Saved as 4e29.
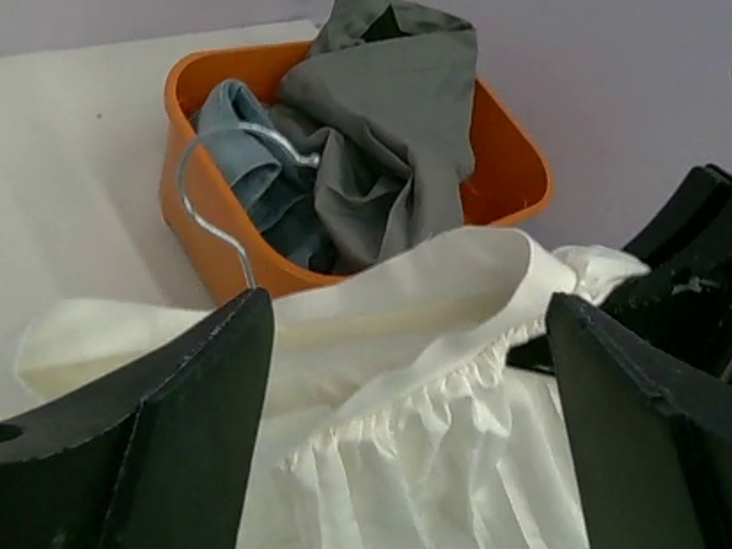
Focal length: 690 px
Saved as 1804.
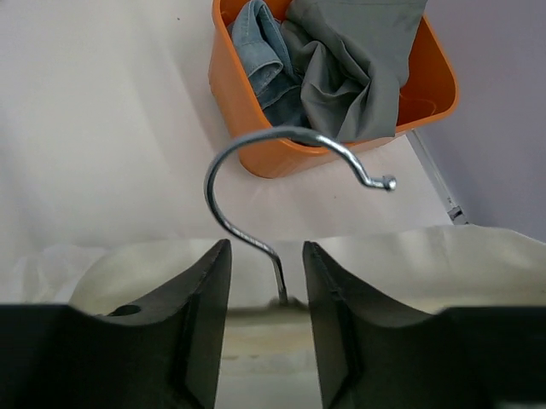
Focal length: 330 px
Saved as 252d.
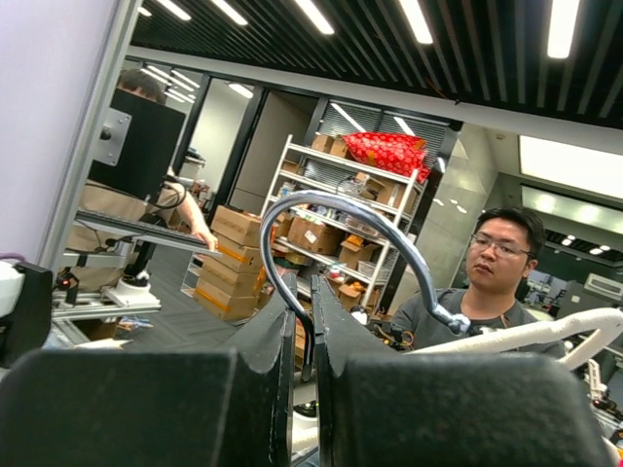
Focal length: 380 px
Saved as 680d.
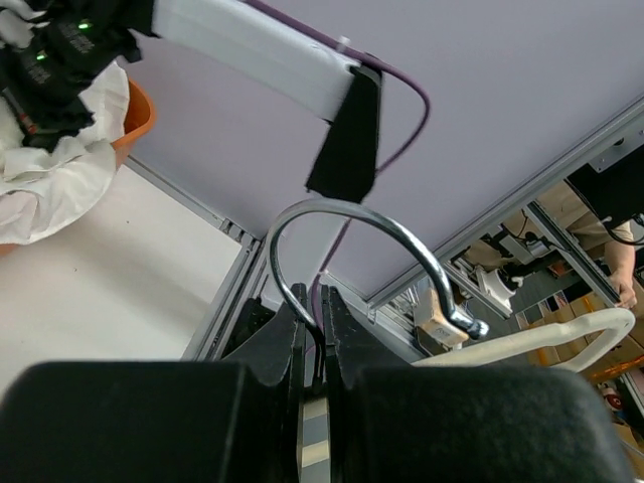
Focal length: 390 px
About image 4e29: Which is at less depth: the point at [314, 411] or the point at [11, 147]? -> point at [314, 411]
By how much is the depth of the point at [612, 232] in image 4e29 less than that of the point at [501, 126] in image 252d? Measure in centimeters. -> 284.5
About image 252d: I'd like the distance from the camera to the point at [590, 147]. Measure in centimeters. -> 344.1
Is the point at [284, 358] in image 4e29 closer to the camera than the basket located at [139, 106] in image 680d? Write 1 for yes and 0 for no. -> 1
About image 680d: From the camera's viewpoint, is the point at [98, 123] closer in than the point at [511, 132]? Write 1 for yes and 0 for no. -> 1
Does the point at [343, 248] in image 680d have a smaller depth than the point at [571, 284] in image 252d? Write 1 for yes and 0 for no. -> 1
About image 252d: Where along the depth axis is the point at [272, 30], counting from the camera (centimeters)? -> 386.6
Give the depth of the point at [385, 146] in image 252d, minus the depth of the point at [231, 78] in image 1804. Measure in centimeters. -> 321.3
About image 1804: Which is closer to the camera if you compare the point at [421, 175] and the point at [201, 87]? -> point at [201, 87]
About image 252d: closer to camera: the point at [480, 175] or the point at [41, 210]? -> point at [41, 210]
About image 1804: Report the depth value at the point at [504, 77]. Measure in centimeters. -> 60.8
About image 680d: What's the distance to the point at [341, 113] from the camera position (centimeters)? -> 34.6
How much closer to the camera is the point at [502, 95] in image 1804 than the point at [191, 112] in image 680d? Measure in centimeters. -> 11.3
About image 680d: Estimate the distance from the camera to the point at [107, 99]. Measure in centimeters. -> 49.7
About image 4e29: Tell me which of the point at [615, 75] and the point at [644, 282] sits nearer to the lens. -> point at [644, 282]
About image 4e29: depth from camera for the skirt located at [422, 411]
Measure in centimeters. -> 29.4
